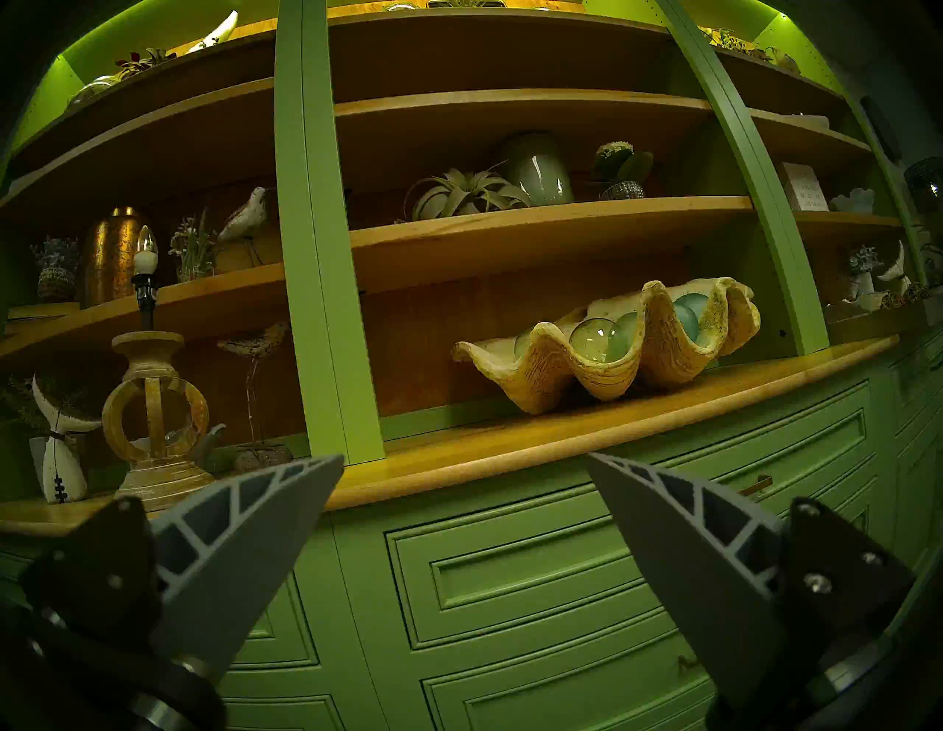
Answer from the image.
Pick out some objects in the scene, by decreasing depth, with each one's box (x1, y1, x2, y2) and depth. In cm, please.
green ceramic vase: [500, 133, 574, 206]; 69.6 cm
potted cactus: [591, 141, 653, 200]; 68.5 cm
bird figurine: [217, 186, 267, 266]; 65.4 cm
glass ball: [616, 312, 638, 351]; 63.3 cm
glass ball: [569, 318, 628, 363]; 62.7 cm
air plant: [404, 168, 532, 221]; 62.5 cm
air plant: [169, 207, 216, 282]; 61.8 cm
bird figurine: [217, 321, 290, 444]; 61.5 cm
glass ball: [674, 293, 709, 321]; 59.5 cm
glass ball: [674, 303, 699, 342]; 53.8 cm
giant clam shell bowl: [452, 277, 760, 415]; 49.5 cm
wooden lamp base: [102, 330, 214, 512]; 37.6 cm

